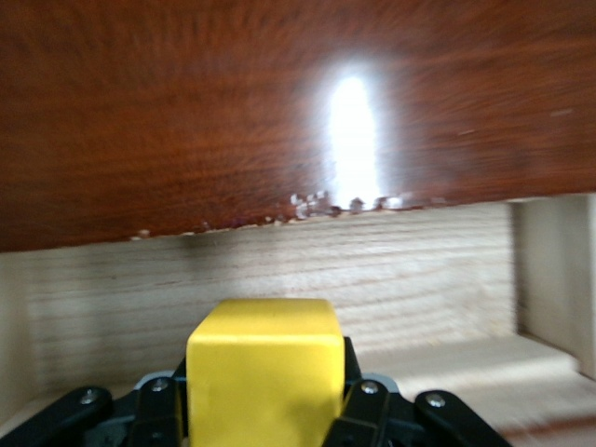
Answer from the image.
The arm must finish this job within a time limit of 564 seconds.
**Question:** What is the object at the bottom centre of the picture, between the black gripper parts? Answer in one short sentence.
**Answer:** It is a yellow block.

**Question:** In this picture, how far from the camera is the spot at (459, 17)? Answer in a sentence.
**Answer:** The camera is separated from the spot at (459, 17) by 5.4 inches.

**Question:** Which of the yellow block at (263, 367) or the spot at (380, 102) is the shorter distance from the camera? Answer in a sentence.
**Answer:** Of the yellow block at (263, 367) and the spot at (380, 102), nearest the camera position is the yellow block at (263, 367).

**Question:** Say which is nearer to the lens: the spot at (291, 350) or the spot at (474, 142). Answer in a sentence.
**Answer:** Depth-wise, of the spot at (291, 350) and the spot at (474, 142), the nearer is the spot at (291, 350).

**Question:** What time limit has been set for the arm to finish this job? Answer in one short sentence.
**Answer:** The time limit is 564 seconds.

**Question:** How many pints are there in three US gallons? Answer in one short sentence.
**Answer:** There are 24 pints in three US gallons.

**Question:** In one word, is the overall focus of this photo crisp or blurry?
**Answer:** Blurry

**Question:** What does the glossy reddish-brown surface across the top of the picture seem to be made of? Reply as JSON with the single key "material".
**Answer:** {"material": "wood"}

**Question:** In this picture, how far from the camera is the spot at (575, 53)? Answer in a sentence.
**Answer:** The distance from the camera to the spot at (575, 53) is 5.6 inches.

